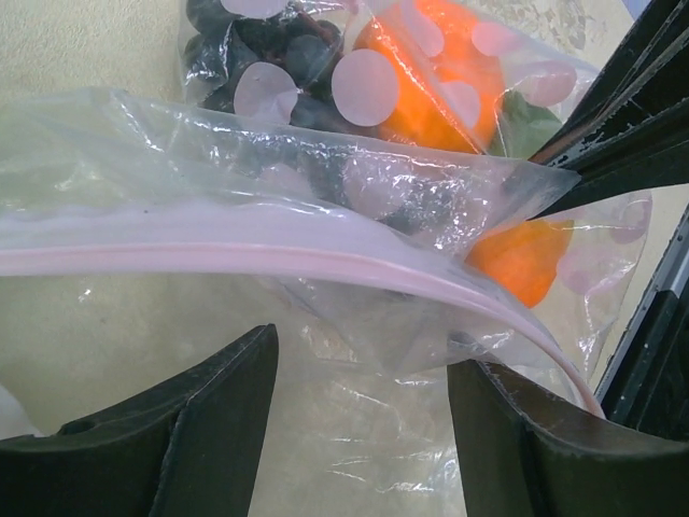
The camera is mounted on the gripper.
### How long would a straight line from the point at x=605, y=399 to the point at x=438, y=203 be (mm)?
220 millimetres.

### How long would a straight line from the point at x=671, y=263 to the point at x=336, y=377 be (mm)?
297 millimetres.

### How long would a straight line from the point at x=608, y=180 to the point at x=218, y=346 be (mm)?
150 millimetres.

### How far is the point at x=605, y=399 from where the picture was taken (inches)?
11.0 inches.

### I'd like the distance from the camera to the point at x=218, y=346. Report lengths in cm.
18.7 centimetres.

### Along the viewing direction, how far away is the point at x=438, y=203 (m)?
0.142 metres.

